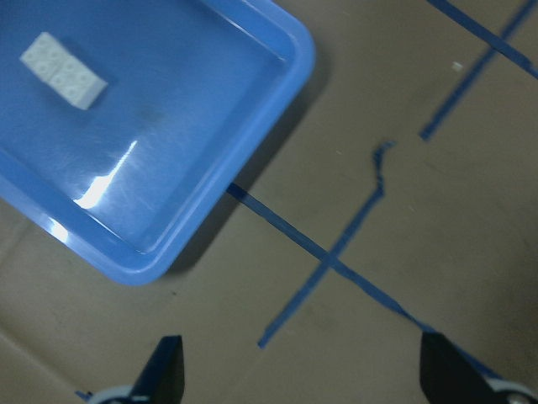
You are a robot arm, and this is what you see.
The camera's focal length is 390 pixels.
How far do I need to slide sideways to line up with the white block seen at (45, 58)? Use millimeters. I'd say 217 mm to the left.
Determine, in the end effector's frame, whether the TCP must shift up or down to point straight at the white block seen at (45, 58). It's up.
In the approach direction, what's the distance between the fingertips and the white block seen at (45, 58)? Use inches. 8.2 in in the pointing direction.
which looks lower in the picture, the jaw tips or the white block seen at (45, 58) The jaw tips are lower in the picture.
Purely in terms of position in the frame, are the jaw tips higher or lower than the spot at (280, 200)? The jaw tips are lower in the frame.
